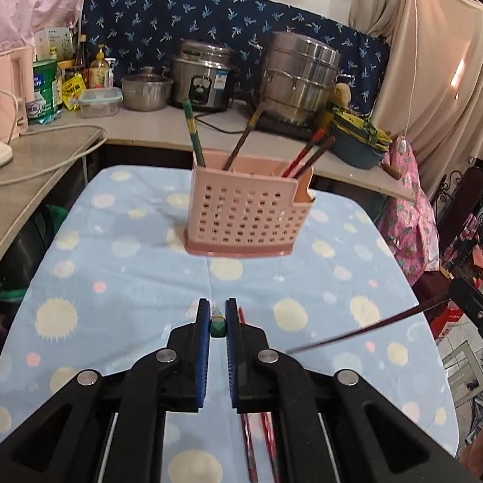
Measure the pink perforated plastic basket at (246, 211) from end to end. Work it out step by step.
Real span ~ 15.9 cm
Endpoints: (244, 257), (256, 156)
Span in the image = sqrt((256 - 244)**2 + (257 - 156)**2) = 102 px
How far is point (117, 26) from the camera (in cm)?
80.2
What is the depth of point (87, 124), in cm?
57.7
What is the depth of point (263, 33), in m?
0.85
